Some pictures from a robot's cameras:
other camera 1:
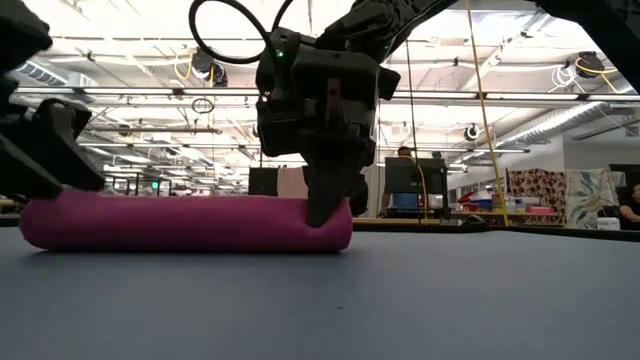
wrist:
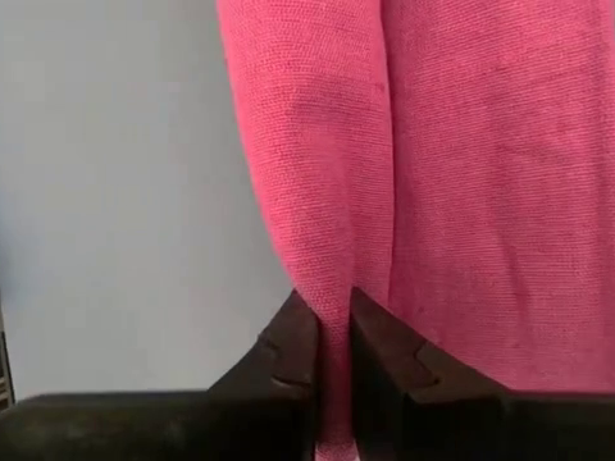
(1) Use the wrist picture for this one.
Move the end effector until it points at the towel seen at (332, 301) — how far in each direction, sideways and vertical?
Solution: 2 millimetres left and 9 millimetres up in the gripper's own frame.
